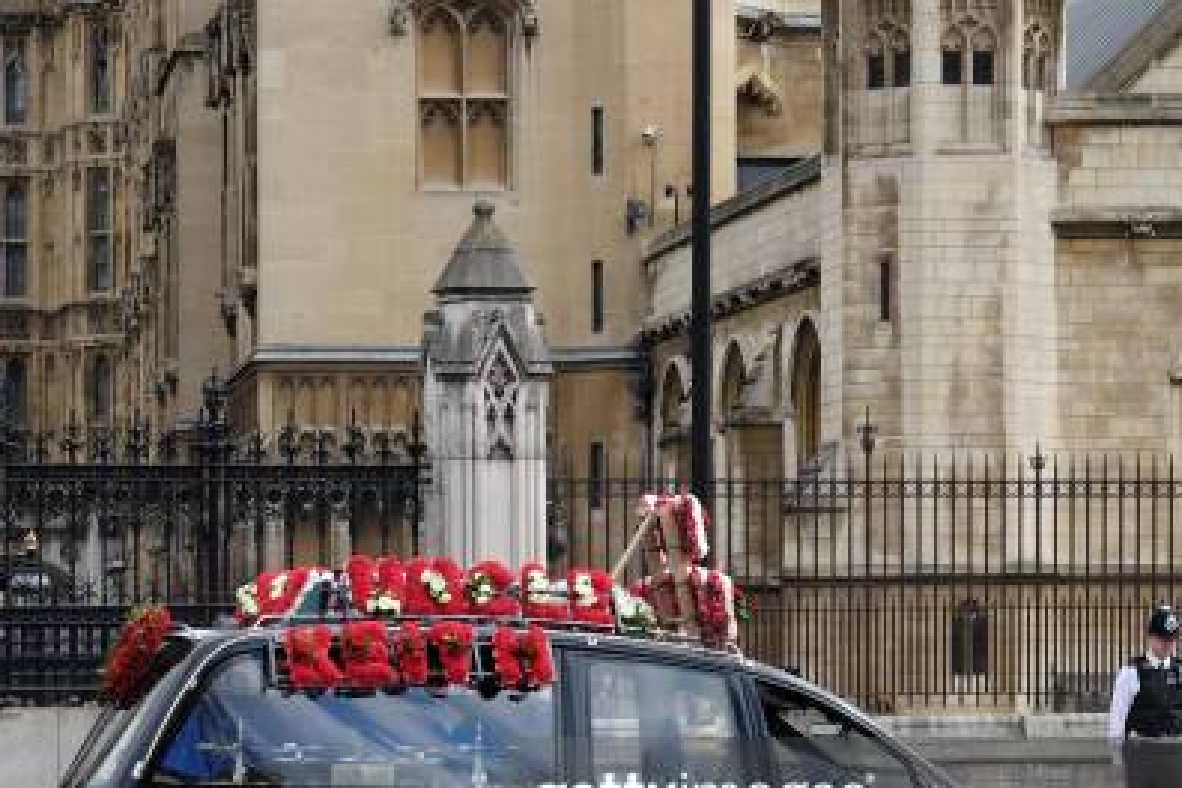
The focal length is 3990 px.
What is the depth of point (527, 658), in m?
17.031
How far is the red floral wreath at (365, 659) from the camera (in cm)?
1696.9
